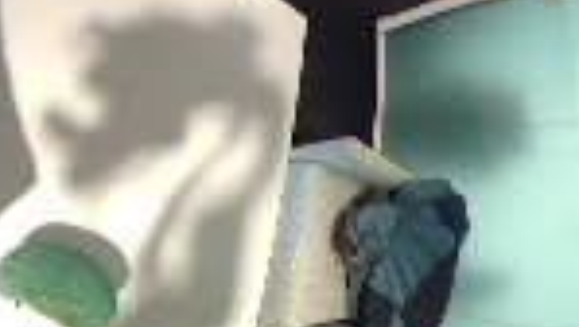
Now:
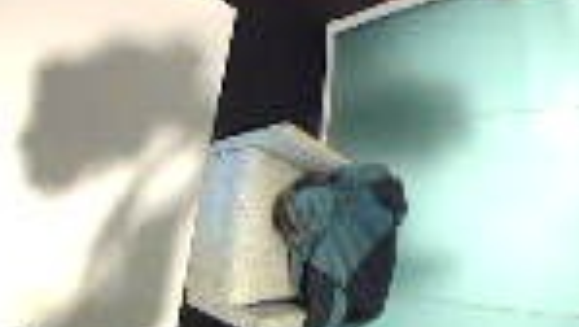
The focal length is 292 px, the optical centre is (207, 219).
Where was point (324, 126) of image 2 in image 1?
[377, 135]
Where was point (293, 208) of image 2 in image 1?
[353, 227]
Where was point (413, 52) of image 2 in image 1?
[463, 55]
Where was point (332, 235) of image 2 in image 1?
[391, 255]
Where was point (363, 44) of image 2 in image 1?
[413, 45]
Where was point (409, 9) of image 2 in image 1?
[457, 9]
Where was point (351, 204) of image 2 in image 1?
[412, 223]
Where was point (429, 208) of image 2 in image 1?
[486, 223]
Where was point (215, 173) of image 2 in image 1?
hidden
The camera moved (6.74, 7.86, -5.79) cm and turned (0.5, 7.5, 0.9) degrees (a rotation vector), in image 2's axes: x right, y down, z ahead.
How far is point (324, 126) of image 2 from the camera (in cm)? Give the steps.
Match in image 1: (377, 135)
Lens distortion: too large to triangulate
Estimated depth: about 225.7 cm
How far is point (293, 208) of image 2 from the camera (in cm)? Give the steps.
Match in image 1: (353, 227)
Lens distortion: too large to triangulate
Estimated depth: about 115.3 cm
